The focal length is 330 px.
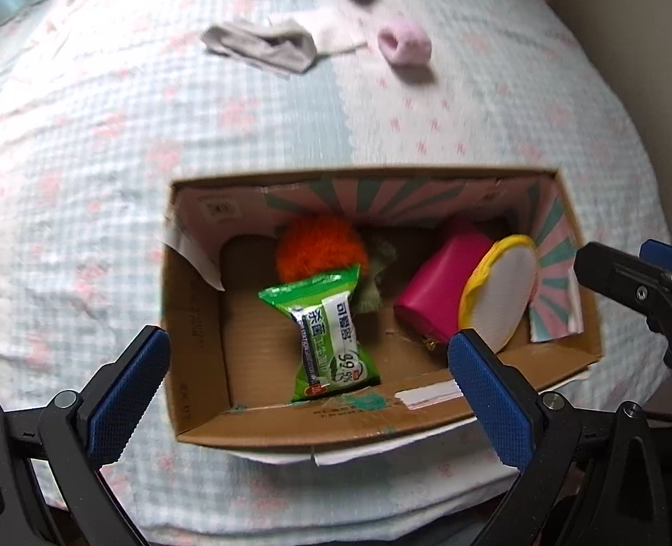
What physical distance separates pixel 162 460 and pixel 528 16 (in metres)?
0.86

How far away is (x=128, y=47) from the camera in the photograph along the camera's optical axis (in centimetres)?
32.3

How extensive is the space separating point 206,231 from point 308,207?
0.277 feet

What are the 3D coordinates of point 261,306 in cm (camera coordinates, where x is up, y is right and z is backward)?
(-2.9, -6.4, -28.0)

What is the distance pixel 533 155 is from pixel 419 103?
16.2 cm

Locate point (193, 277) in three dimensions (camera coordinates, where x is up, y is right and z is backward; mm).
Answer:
(-5, -102, -223)

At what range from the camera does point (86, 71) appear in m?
0.31

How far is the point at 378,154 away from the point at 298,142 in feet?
0.28

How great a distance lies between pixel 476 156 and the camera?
0.34 meters

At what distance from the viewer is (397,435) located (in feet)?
0.60

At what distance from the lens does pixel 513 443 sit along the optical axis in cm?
7.0

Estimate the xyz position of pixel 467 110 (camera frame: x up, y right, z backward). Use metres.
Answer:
(0.193, 0.166, -0.349)

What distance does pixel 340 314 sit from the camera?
230mm

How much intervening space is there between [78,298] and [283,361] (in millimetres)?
222

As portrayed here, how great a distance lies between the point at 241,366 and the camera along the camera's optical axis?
0.27 metres

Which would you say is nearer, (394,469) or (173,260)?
(173,260)

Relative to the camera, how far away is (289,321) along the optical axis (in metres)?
0.28

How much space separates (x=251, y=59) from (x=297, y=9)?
0.412ft

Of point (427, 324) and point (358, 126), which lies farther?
point (358, 126)

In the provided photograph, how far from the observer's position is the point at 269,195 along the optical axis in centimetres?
22.3

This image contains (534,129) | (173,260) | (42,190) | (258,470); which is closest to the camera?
(173,260)

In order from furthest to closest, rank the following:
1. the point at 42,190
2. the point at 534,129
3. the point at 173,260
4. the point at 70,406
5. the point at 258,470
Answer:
the point at 534,129 > the point at 42,190 > the point at 258,470 > the point at 173,260 > the point at 70,406

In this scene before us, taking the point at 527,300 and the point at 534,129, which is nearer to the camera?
the point at 527,300
